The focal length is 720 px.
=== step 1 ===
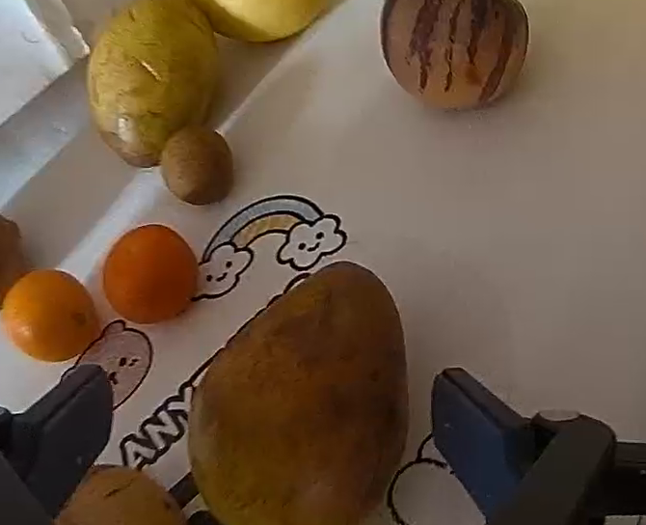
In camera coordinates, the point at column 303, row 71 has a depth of 11.3 inches.
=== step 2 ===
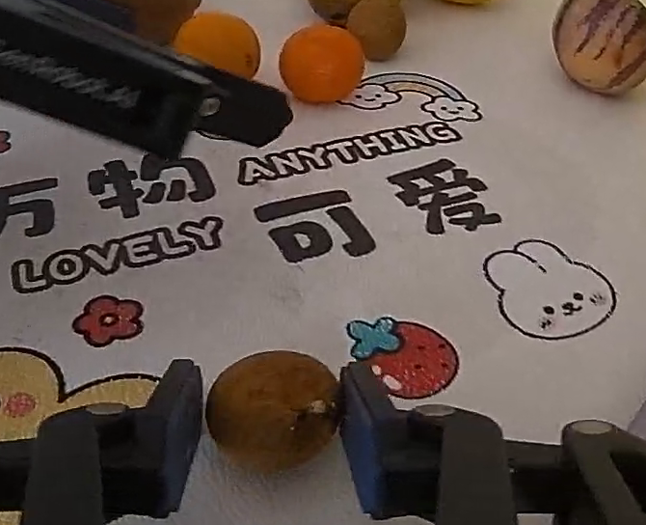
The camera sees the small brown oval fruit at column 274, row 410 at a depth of 4.9 inches.
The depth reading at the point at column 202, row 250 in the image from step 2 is 8.3 inches.
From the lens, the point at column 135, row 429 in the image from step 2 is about 4.0 inches away.
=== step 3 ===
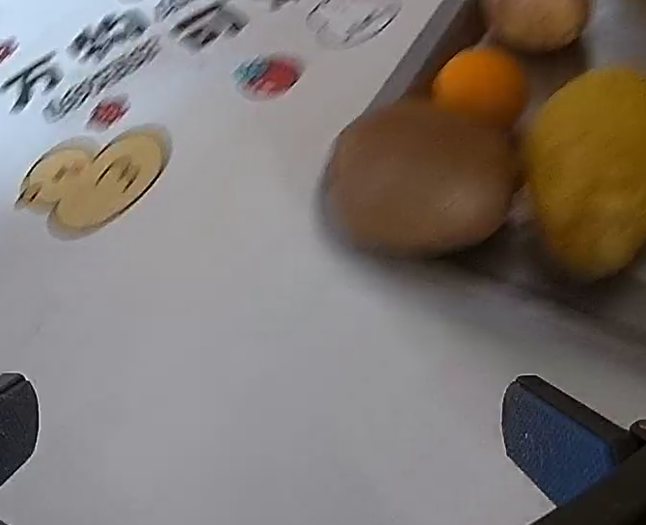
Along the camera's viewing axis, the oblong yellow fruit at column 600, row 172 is 8.1 inches out.
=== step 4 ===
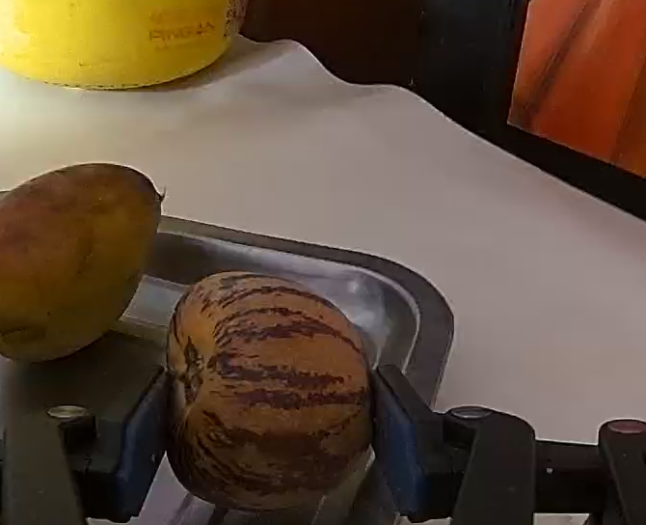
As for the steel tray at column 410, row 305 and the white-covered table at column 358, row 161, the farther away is the white-covered table.
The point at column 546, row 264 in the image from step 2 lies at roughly 8.4 inches from the camera.
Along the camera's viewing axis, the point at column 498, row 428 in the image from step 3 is 8.4 inches out.
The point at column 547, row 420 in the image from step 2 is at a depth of 6.7 inches.
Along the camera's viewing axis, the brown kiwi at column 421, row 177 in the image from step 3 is 8.8 inches out.
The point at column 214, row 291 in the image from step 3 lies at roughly 10.3 inches from the camera.
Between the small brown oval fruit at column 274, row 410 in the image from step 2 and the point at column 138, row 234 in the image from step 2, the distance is 4.2 inches.
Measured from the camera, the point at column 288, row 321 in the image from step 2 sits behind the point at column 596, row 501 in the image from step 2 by 4.6 inches.
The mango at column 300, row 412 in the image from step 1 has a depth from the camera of 5.9 inches.
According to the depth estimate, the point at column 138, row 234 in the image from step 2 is 8.4 inches from the camera.
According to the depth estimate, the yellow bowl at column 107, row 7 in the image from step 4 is 13.1 inches from the camera.
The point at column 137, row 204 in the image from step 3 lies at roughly 11.4 inches from the camera.
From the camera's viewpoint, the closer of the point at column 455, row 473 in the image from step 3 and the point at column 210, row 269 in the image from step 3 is the point at column 455, row 473 in the image from step 3.
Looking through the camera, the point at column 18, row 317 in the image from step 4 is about 7.2 inches away.
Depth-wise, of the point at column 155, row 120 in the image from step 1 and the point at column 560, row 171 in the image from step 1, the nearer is the point at column 560, row 171 in the image from step 1.
